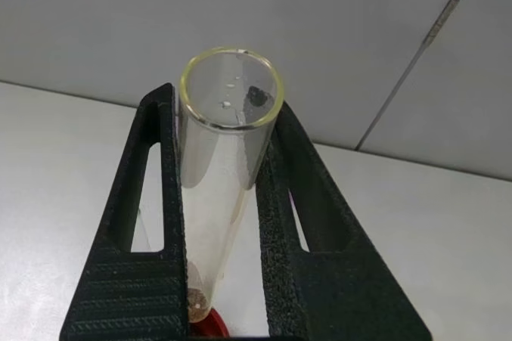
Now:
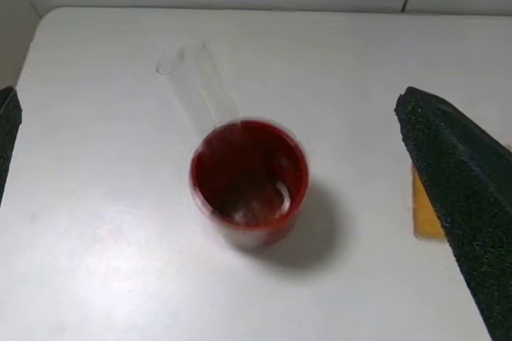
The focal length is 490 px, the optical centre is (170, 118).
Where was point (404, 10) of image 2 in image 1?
[358, 148]
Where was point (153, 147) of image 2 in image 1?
[69, 270]
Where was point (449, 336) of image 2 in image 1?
out of view
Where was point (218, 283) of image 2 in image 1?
out of view
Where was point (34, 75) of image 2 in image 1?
out of view
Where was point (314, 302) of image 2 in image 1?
out of view
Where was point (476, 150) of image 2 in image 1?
on the gripper
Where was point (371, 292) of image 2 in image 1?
out of view
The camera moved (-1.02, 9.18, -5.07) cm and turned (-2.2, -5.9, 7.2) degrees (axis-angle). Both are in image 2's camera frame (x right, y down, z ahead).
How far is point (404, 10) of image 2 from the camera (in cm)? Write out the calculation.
Same point in image 1: (358, 148)
Lens distortion: small
Corrected for the turn = (358, 148) rotated by (2.2, 5.9, -7.2) degrees = (419, 102)
Shift in y = 102 - 10 = 92 px
Pixels from centre = 102 - 118 = -16 px
Depth = (focal length * move down - pixels from centre * move ahead) / shift = (490 * 9.18 - (-16) * (-5.07)) / 92 = (4498.2 - 81.12) / 92 = 4417.08 / 92 = 48.0 cm
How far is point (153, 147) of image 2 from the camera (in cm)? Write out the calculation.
Same point in image 1: (69, 270)
Lens distortion: small
Corrected for the turn = (69, 270) rotated by (2.2, 5.9, -7.2) degrees = (139, 256)
Shift in y = 256 - 147 = 109 px
Pixels from centre = 256 - 118 = 138 px
Depth = (focal length * move down - pixels from centre * move ahead) / shift = (490 * 9.18 - 138 * (-5.07)) / 109 = (4498.2 - (-699.66)) / 109 = 5197.86 / 109 = 47.7 cm
